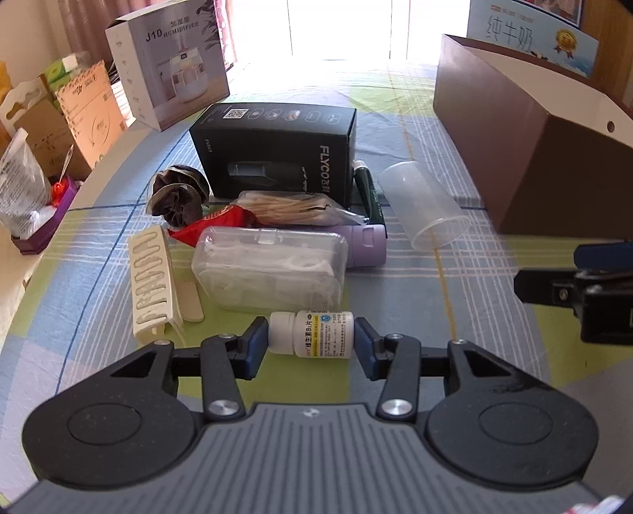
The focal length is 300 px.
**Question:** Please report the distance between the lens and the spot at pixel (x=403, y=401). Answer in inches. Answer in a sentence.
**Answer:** The distance from the camera to the spot at pixel (x=403, y=401) is 2.4 inches.

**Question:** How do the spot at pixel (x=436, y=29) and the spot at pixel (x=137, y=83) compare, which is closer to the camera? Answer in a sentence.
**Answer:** Between the spot at pixel (x=137, y=83) and the spot at pixel (x=436, y=29), the nearer to the camera turns out to be the spot at pixel (x=137, y=83).

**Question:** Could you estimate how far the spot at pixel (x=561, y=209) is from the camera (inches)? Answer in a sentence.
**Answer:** The spot at pixel (x=561, y=209) lies at roughly 7.4 inches from the camera.

